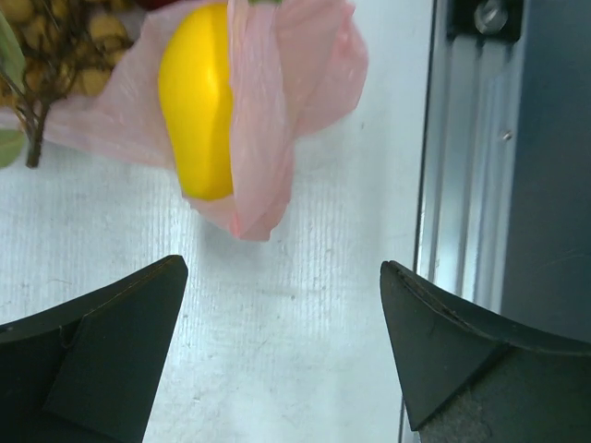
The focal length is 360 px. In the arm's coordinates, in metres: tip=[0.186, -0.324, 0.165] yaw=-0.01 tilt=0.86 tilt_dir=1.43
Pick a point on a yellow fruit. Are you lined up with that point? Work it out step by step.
Yellow fruit: pixel (196, 111)
Going straight down, the gripper lands at: (261, 240)
Gap right in the picture ≈ -0.043 m
Gap up in the picture ≈ 0.079 m
Picture right, in the arm's axes = (cos(yaw), sin(yaw)) = (cos(-0.01), sin(-0.01)) = (1.000, -0.010)
Picture up, in the arm's axes = (-sin(yaw), cos(yaw)) = (0.010, 1.000)
Move = gap right × picture right + gap up × picture up = -0.043 × (1.000, -0.010) + 0.079 × (0.010, 1.000) = (-0.042, 0.079) m
New position = tip + move = (0.186, -0.324) + (-0.042, 0.079) = (0.144, -0.245) m
Distance to move = √((-0.042)² + 0.079²) = 0.089 m
Lined up (within 0.02 m)? 0.089 ≥ 0.02, so no
